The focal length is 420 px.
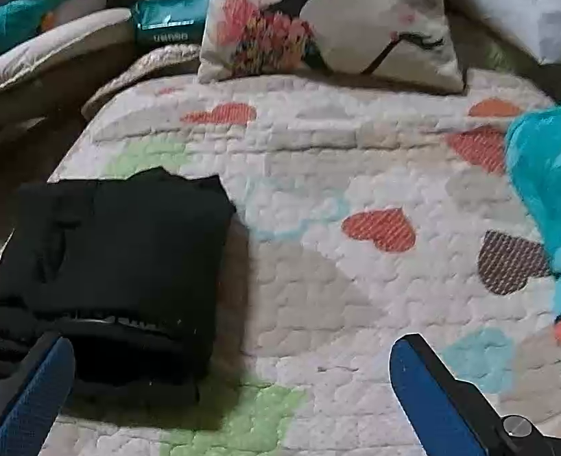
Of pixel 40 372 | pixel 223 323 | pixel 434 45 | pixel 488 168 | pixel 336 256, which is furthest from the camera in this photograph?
pixel 434 45

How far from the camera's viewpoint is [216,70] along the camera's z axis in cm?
58.7

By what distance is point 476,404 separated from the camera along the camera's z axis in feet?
0.26

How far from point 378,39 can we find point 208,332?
43.9 cm

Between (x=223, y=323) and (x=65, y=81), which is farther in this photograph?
(x=65, y=81)

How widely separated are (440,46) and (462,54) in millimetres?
112

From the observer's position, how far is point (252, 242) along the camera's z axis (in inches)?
13.80

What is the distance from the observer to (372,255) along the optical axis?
1.101 feet

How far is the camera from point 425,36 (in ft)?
1.65

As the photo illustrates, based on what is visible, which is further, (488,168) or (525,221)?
(488,168)

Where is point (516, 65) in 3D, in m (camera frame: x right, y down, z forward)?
(0.388, -0.255, 0.569)

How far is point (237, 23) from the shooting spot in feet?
1.77

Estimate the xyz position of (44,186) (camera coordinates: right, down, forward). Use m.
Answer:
(-0.195, -0.034, 0.310)

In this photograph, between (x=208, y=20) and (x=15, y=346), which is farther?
(x=208, y=20)

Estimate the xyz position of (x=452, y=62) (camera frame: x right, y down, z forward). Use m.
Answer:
(0.242, -0.223, 0.515)

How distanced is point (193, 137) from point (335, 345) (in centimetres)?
29.9

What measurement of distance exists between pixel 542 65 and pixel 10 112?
0.92 meters

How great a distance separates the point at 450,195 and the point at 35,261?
361 mm

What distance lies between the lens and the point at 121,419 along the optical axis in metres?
0.22

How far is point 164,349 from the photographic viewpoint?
0.21m

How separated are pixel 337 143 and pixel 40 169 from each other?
1020 mm

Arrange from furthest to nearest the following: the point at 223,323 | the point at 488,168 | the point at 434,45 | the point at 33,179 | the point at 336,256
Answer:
the point at 33,179
the point at 434,45
the point at 488,168
the point at 336,256
the point at 223,323

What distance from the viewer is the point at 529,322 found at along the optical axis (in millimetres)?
273
